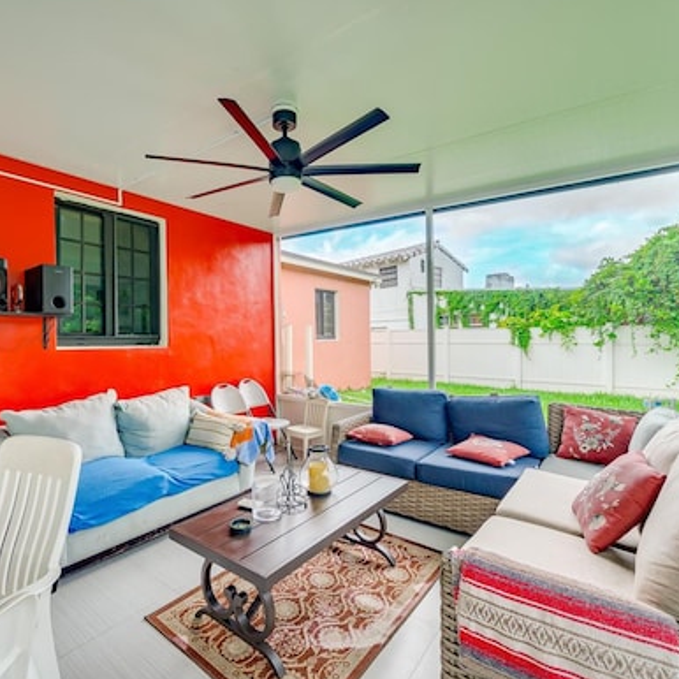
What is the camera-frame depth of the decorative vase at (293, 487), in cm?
221.5
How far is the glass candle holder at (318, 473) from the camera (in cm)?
229.3
